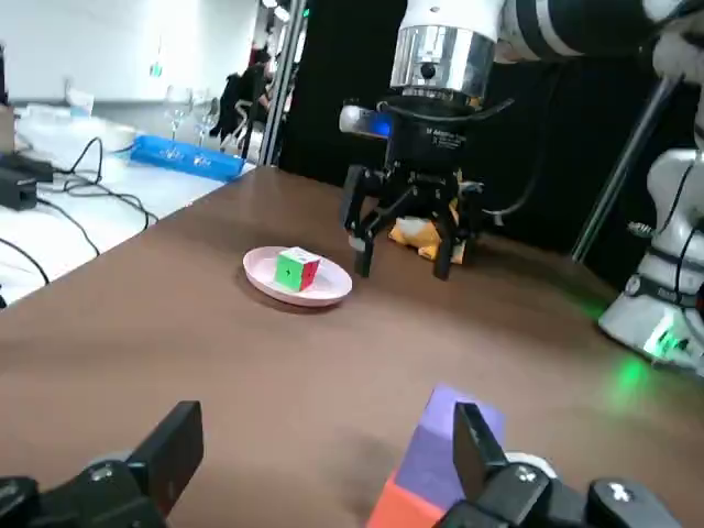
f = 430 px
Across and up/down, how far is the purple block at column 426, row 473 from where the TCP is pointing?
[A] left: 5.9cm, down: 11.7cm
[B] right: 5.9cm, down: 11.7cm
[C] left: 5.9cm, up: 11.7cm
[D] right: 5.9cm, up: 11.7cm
B
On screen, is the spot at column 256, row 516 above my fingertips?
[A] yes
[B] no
B
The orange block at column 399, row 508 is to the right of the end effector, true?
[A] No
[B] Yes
B
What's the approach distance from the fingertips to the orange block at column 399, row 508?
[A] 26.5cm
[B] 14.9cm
B
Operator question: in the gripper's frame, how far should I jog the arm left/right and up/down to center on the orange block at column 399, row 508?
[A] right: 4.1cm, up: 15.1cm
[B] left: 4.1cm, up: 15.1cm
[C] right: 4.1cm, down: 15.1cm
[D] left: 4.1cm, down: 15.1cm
C
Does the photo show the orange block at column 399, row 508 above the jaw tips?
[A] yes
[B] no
B
